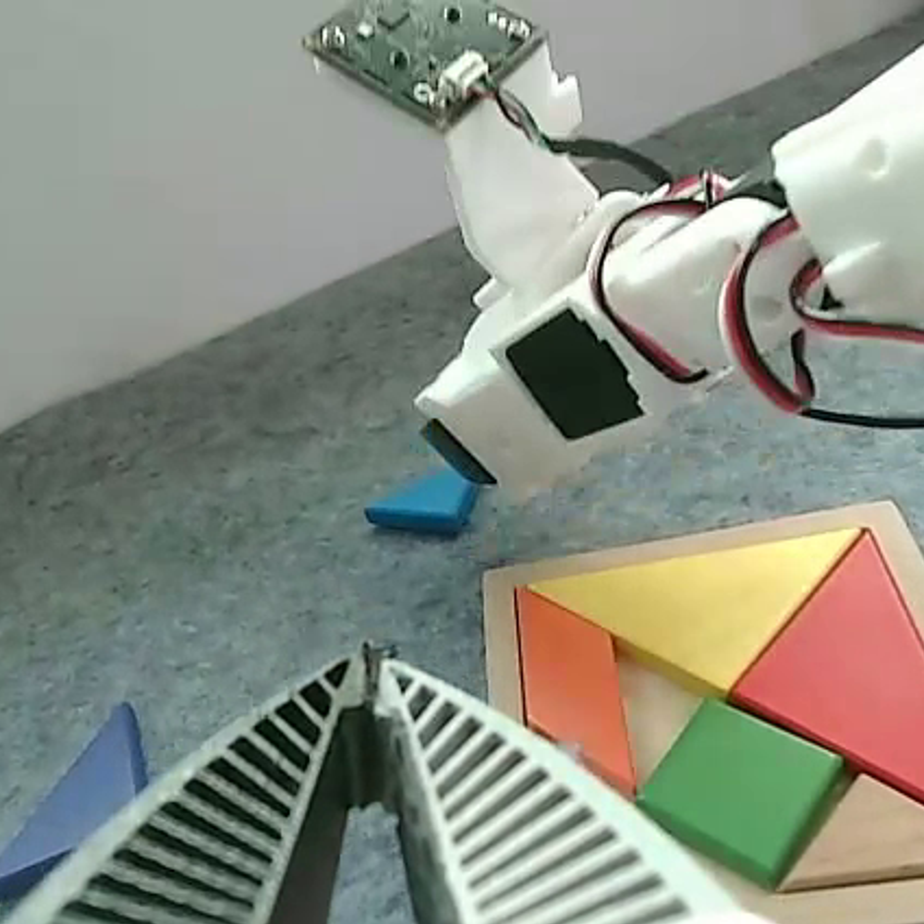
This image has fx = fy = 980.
Question: Tell me how far into the scene the red triangle sits, measured from the camera. Answer 'can't see it' if you can't see it.
Answer: 24.0 centimeters.

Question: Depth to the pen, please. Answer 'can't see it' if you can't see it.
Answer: can't see it

Question: Can the camera see the yellow triangle right now? (Y/N)
Answer: Y.

Question: Any orange parallelogram in view? (Y/N)
Answer: Y.

